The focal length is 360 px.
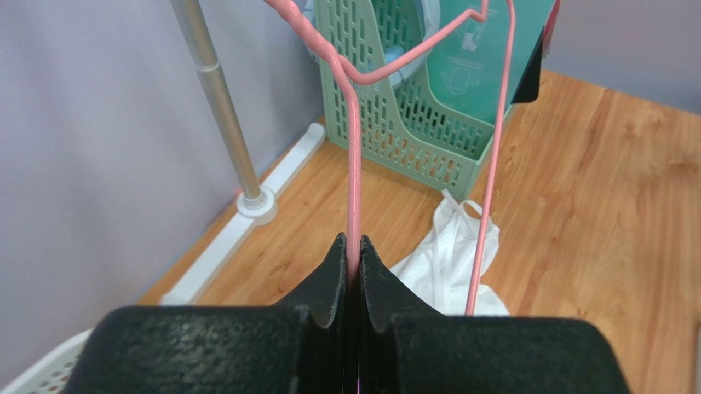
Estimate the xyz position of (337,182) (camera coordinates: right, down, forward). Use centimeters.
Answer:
(-2.9, -2.9, 57.6)

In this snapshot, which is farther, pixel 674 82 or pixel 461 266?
pixel 674 82

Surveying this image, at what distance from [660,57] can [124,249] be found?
0.935m

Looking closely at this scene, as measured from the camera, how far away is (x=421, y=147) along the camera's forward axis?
511 mm

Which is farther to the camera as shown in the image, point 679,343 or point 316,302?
point 679,343

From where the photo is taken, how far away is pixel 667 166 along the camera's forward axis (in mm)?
588

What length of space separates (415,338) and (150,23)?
0.419 metres

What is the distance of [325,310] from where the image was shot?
7.6 centimetres

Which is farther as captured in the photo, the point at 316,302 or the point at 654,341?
the point at 654,341

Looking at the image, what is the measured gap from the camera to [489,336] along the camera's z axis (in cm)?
3.2

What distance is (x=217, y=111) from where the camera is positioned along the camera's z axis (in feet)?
1.222

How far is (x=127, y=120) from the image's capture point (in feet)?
1.192

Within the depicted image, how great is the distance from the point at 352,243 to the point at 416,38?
1.346 feet

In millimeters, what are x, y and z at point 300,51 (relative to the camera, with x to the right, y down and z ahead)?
(-88, -242, 575)

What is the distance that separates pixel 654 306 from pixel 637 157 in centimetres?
27.7

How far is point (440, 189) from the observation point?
0.560 meters

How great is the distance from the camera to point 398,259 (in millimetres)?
496
